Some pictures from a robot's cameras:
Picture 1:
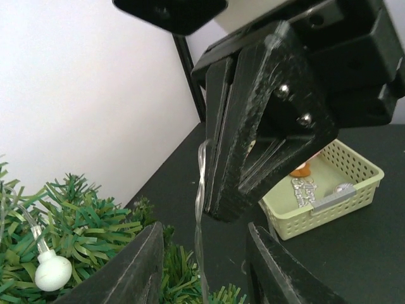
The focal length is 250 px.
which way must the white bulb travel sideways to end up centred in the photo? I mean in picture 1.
right

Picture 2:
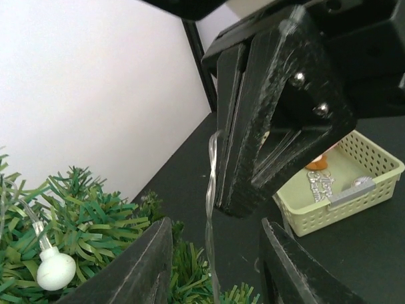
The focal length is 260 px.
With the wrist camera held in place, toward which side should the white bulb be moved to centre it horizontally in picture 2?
right

